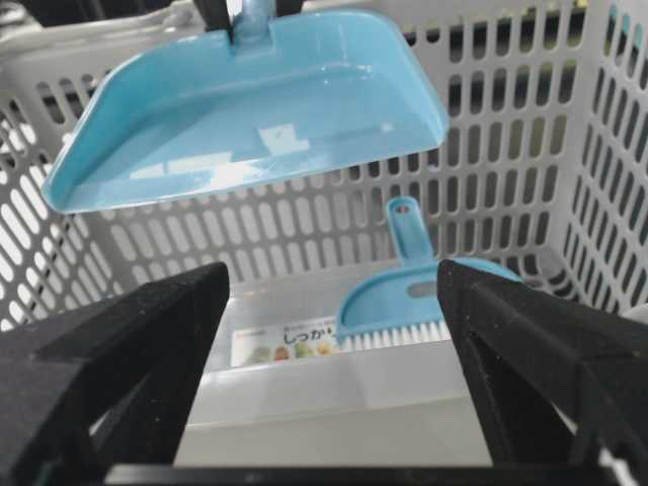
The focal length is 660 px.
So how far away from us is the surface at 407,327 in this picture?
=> Approx. 37.8 cm
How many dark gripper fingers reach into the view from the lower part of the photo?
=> Two dark gripper fingers reach into the view.
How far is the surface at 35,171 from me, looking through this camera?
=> Approx. 43.6 cm
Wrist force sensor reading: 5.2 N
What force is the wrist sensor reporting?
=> 5.2 N
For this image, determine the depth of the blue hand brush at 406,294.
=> Approx. 39.7 cm
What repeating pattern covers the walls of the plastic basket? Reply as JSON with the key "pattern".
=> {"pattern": "rows of elongated oval slots"}
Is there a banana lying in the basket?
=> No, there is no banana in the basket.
